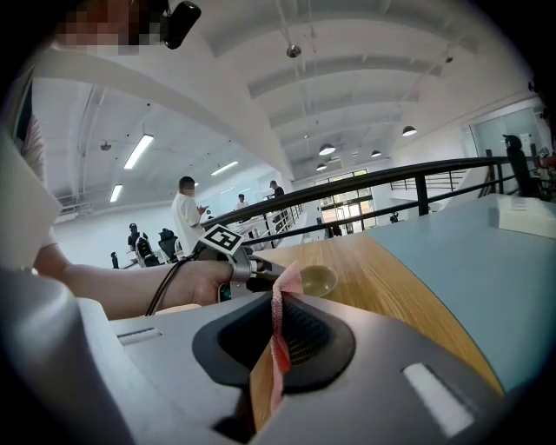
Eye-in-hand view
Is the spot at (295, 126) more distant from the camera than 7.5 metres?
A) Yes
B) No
B
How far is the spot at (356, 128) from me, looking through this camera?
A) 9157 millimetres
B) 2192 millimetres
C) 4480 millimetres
C
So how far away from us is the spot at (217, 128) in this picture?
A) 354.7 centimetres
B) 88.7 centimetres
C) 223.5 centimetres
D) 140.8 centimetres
D
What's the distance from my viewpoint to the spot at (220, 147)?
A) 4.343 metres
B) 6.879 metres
A
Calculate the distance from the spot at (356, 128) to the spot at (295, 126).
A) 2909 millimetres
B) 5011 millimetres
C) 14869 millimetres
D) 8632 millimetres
A
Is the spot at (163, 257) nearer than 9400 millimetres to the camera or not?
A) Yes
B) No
A
